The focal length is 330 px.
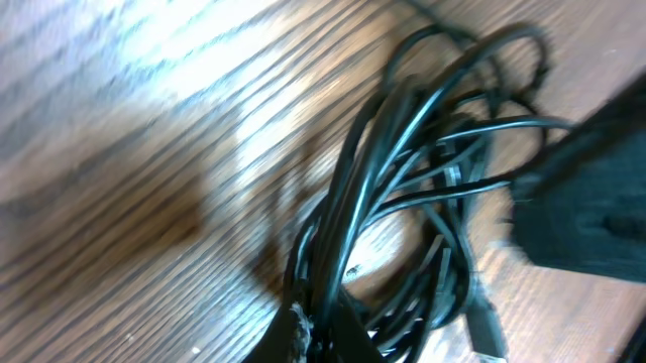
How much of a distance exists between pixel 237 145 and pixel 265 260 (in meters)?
0.045

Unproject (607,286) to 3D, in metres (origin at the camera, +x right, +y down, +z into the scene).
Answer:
(0.217, 0.080, 0.249)

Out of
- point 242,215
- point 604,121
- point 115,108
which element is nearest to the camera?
point 604,121

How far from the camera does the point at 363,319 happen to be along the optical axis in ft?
0.475

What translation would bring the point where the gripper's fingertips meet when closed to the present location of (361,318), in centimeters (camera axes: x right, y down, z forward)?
(1.8, 2.6, 4.9)

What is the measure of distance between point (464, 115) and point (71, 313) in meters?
0.159

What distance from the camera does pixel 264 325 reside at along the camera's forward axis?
5.12 inches

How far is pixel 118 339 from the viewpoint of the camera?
0.354 feet

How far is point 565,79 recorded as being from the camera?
0.638ft

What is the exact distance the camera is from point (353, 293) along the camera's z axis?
0.147 m

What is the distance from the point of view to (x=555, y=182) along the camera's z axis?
75 millimetres

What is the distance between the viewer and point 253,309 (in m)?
0.127

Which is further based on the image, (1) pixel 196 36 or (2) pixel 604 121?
(1) pixel 196 36

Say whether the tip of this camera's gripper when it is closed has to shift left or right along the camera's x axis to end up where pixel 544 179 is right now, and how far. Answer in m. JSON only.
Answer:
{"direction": "right", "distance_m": 0.054}

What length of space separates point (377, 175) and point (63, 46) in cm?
9.6

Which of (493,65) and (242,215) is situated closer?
(242,215)

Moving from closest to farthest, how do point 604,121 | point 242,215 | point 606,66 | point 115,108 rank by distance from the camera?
point 604,121 < point 115,108 < point 242,215 < point 606,66

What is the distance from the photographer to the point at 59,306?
0.327ft

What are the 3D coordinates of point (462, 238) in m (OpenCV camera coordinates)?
(0.062, 0.025, 0.147)

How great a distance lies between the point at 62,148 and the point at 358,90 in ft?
0.338

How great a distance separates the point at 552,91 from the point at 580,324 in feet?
0.573

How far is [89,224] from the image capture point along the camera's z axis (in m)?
0.100

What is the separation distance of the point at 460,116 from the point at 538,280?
141 mm

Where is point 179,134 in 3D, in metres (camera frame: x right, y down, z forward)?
(-0.048, -0.016, 0.108)

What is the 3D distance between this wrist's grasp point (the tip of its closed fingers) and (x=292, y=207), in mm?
43

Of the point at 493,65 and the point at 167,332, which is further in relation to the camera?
the point at 493,65

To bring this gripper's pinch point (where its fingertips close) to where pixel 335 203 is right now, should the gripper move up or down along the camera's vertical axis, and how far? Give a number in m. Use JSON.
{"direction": "up", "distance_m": 0.028}
